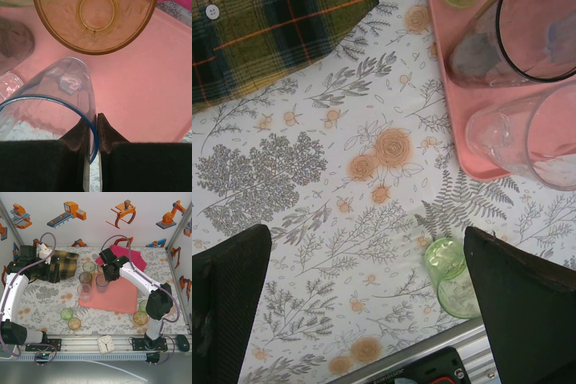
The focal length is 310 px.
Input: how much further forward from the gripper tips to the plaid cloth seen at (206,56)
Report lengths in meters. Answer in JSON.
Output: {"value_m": 0.215}
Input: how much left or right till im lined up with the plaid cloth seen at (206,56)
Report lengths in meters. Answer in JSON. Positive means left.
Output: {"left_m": 0.158}
